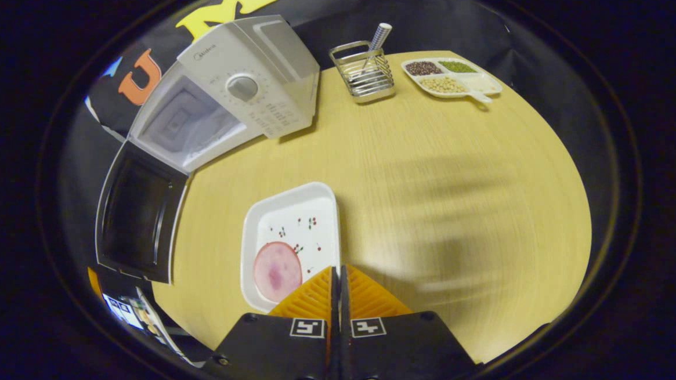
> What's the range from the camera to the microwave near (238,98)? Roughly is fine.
Roughly 188 millimetres.
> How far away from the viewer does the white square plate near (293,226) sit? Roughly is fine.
Roughly 199 millimetres.
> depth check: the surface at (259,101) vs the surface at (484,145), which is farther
The surface at (259,101).
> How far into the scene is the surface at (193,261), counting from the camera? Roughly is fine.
Roughly 260 millimetres.
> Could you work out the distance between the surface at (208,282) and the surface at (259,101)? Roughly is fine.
Roughly 338 millimetres.
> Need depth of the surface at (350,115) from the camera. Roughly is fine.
Roughly 264 millimetres.
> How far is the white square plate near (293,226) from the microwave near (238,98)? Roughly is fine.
Roughly 199 millimetres.
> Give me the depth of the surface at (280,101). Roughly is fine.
Roughly 209 millimetres.
